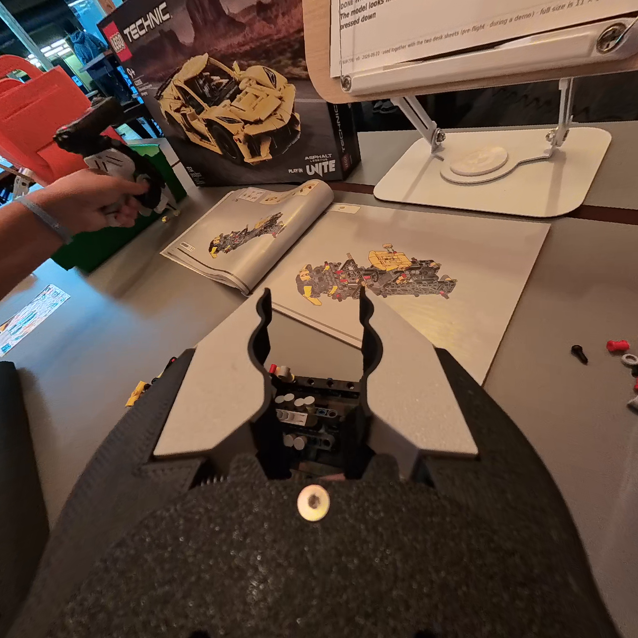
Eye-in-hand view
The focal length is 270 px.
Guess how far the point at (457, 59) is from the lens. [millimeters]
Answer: ~197 mm
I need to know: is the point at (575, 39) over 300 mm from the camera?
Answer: no
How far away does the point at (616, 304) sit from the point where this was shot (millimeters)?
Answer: ~196 mm
